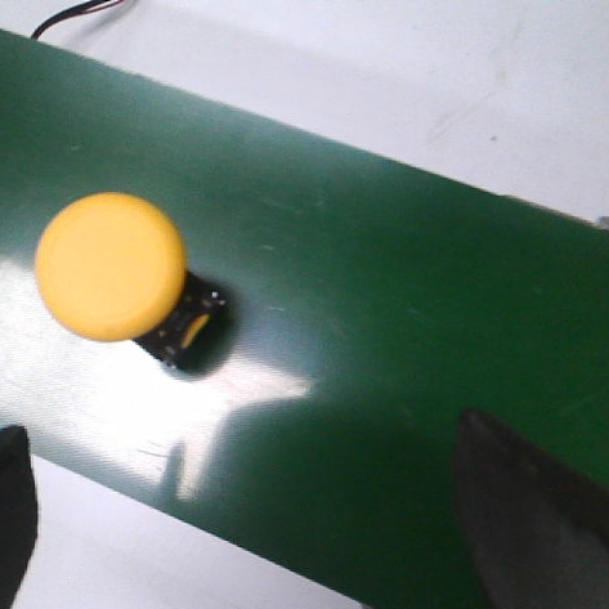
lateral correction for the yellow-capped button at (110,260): left
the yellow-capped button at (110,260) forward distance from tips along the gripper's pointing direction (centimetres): 4.4
